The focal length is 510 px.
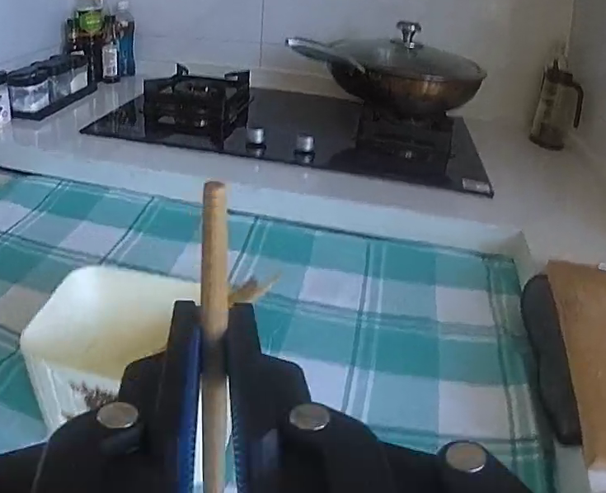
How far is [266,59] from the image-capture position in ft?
3.997

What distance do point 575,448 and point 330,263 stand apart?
1.355ft

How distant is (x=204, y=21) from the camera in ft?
3.892

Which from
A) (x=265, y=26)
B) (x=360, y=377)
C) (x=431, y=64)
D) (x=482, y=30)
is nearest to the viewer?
(x=360, y=377)

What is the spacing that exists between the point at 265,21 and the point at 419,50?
1.511ft

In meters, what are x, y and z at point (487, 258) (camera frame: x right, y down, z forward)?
(0.280, 0.023, 0.733)

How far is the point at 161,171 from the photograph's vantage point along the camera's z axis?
2.524 feet

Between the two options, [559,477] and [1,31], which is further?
[1,31]

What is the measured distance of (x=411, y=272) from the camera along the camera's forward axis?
695 mm

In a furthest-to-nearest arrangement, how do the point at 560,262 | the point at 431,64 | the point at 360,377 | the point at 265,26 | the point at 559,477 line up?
the point at 265,26 > the point at 431,64 > the point at 560,262 > the point at 360,377 > the point at 559,477

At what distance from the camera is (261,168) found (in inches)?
31.85

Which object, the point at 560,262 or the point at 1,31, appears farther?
the point at 1,31

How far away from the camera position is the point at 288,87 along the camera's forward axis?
1226mm

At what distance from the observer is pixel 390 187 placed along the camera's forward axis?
0.794m

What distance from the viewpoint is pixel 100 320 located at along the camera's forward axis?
1.406 ft

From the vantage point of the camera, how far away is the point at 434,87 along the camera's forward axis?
0.821 metres

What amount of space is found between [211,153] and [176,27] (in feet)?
1.883

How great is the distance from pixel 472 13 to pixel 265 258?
82.3cm

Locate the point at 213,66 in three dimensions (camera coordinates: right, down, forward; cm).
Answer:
(-22.7, -46.6, 124.3)

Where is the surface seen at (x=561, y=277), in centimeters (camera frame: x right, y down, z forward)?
(32.5, 4.7, 57.8)

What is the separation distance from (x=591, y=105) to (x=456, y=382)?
2.422 feet

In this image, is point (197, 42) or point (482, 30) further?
point (197, 42)

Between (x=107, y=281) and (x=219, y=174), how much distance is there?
37.6cm
